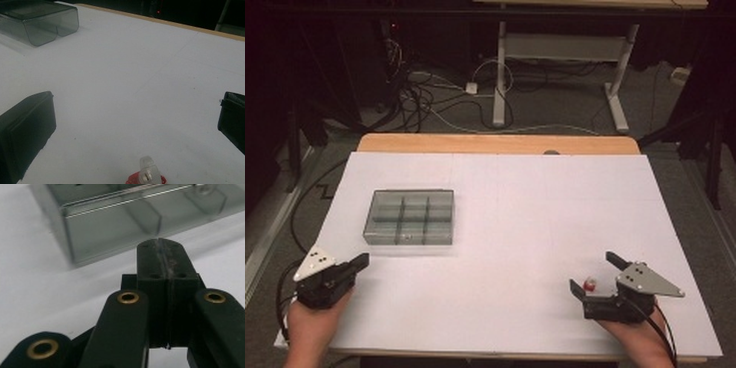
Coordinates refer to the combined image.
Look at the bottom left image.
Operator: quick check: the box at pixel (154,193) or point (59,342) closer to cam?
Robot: Point (59,342) is the nearer one.
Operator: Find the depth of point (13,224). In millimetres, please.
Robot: 190 millimetres or so.
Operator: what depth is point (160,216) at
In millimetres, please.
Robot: Estimated at 161 millimetres.
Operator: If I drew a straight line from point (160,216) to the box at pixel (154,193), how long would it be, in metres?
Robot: They're about 0.020 metres apart.
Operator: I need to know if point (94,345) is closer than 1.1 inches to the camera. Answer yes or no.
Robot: no
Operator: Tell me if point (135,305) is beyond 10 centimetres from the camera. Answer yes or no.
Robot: no
